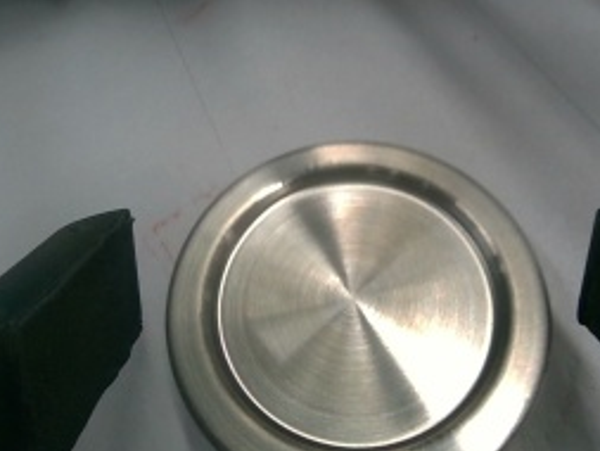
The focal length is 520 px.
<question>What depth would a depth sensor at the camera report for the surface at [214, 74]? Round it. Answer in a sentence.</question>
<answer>The distance between the lens and the surface at [214, 74] is 16cm.</answer>
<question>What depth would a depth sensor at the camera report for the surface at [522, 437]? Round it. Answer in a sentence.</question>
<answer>The distance between the lens and the surface at [522, 437] is 10cm.</answer>
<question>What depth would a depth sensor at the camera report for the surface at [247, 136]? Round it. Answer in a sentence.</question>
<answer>The distance between the lens and the surface at [247, 136] is 14cm.</answer>
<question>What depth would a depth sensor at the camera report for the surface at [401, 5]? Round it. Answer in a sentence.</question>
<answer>The distance between the lens and the surface at [401, 5] is 16cm.</answer>
